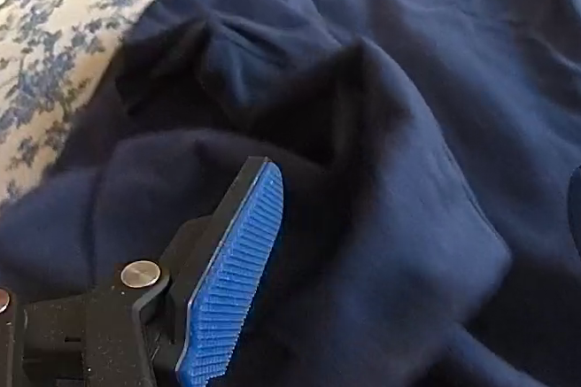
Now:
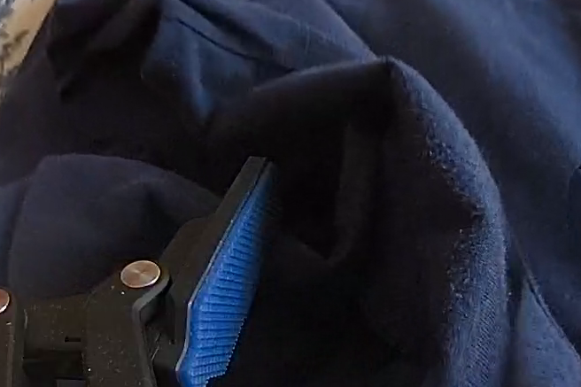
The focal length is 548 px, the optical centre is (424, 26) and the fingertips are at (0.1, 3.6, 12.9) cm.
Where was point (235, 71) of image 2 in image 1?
[263, 73]
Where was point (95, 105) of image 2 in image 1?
[158, 118]
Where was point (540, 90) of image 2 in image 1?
[488, 82]
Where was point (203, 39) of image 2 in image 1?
[246, 53]
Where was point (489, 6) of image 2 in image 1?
[455, 31]
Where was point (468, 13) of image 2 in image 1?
[439, 37]
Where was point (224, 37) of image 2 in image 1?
[255, 52]
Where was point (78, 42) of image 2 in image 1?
[142, 72]
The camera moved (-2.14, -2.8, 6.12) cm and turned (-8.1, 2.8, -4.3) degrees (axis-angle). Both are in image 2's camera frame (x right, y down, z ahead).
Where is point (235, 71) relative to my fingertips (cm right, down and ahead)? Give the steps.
Match in image 1: (263, 73)
Lens distortion: small
With the camera's turn undone = (263, 73) rotated by (8.1, -2.8, 4.3) degrees = (233, -18)
Disparity in y = -18 - 71 = -89 px
Pixels from centre = -18 - 26 = -44 px
Depth = (focal length * move down - pixels from centre * move ahead) / disparity = (548 * (-2.8) - (-44) * 6.12) / (-89) = (-1534.4 - (-269.28)) / (-89) = -1265.12 / (-89) = 14.2 cm
Right of the camera ≈ -5.1 cm
Down from the camera ≈ 1.2 cm
From the fingertips = (right, down, depth) - fingertips = (-5.1, 1.2, 14.2) - (0.1, 3.6, 12.9) = (-5.2, -2.4, 1.3) cm
If I closed now, would that point be between the fingertips? no
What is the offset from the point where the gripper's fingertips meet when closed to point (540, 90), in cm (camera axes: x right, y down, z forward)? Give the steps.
Match in image 1: (488, 82)
Lens distortion: small
With the camera's turn undone = (488, 82) rotated by (8.1, -2.8, 4.3) degrees = (459, 8)
Disparity in y = 8 - 90 = -82 px
Pixels from centre = 8 - 26 = -18 px
Depth = (focal length * move down - pixels from centre * move ahead) / disparity = (548 * (-2.8) - (-18) * 6.12) / (-82) = (-1534.4 - (-110.16)) / (-82) = -1424.24 / (-82) = 17.4 cm
Right of the camera ≈ 3.8 cm
Down from the camera ≈ 2.1 cm
From the fingertips = (right, down, depth) - fingertips = (3.8, 2.1, 17.4) - (0.1, 3.6, 12.9) = (3.7, -1.5, 4.5) cm
If I closed now, would that point be between the fingertips? no
